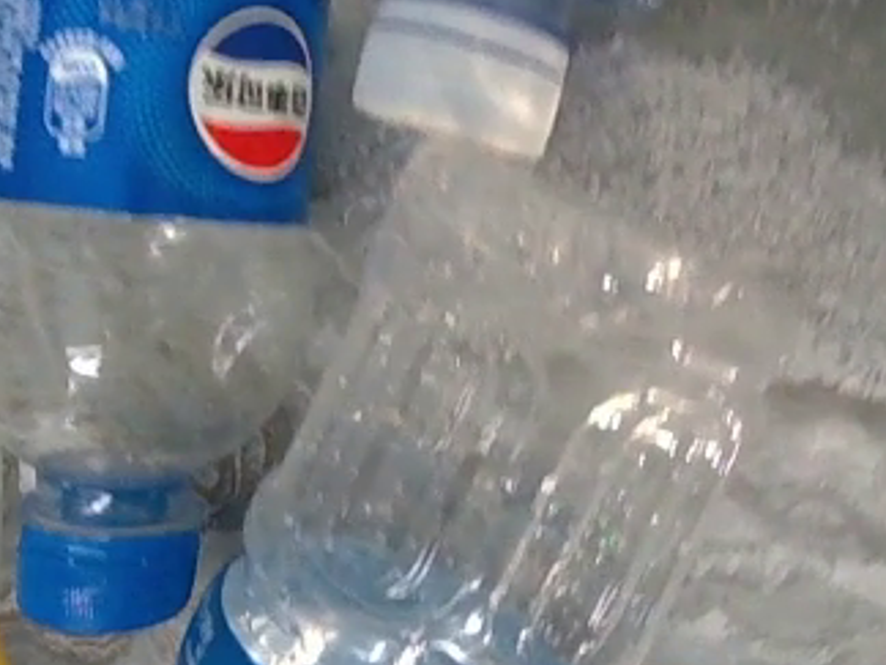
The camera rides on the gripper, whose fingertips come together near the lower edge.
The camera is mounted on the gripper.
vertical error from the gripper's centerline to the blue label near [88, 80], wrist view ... up: 2.9 cm
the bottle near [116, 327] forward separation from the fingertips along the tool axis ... 7.3 cm
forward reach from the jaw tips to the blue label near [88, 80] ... 8.4 cm
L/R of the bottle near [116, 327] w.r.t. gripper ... left
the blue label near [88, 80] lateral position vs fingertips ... left: 6.6 cm
